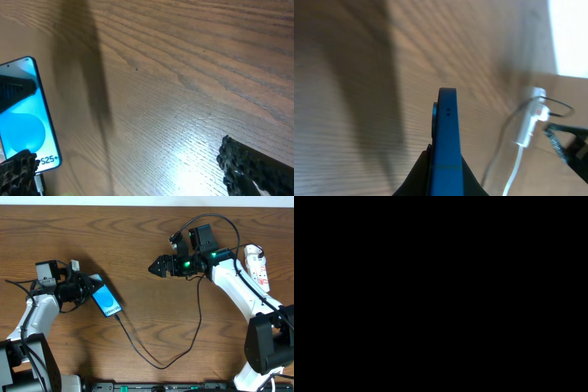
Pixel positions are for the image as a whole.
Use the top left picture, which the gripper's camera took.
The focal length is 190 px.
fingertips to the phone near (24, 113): 8 inches
